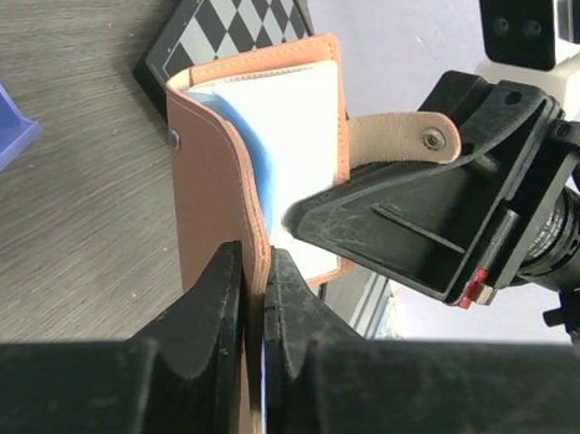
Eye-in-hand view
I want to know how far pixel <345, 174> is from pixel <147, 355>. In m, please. about 0.178 meters
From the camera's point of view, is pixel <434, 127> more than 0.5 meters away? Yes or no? no
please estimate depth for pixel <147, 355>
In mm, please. about 39 millimeters
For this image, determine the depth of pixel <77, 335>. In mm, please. about 284 millimeters
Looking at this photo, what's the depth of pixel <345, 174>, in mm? about 212 millimeters
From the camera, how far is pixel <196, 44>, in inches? about 15.6 inches
